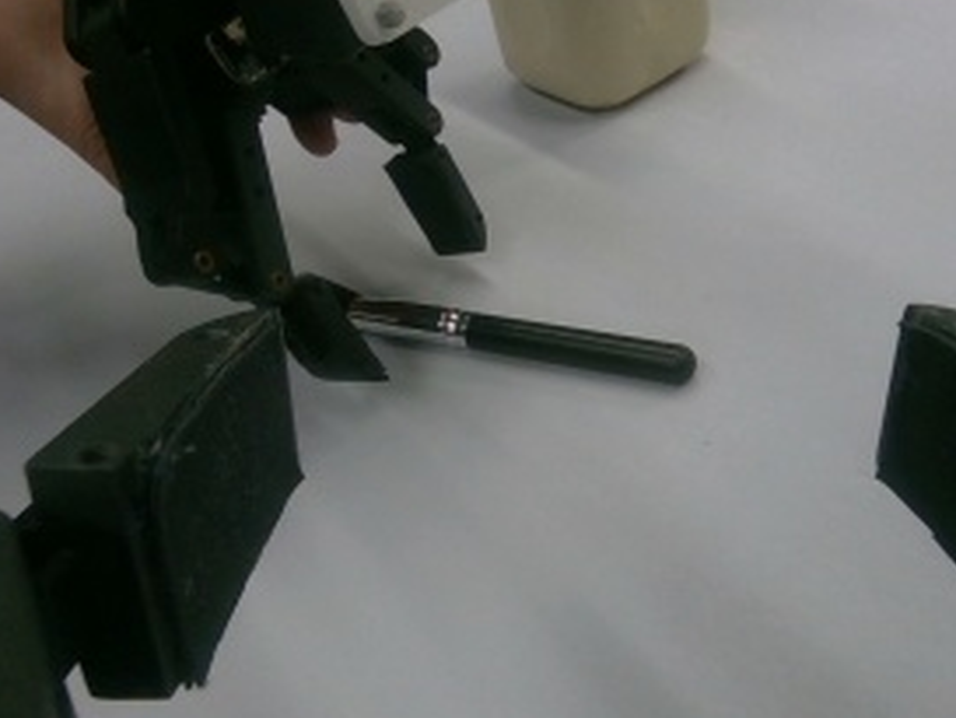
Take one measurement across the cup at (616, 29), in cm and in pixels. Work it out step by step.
Physical size ≈ 9.7 cm
Endpoints: (495, 29), (709, 29)
Size in the image = 709 - 495 = 214 px
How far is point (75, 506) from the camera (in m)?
0.067
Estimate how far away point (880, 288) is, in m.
0.240
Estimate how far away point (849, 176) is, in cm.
28.3
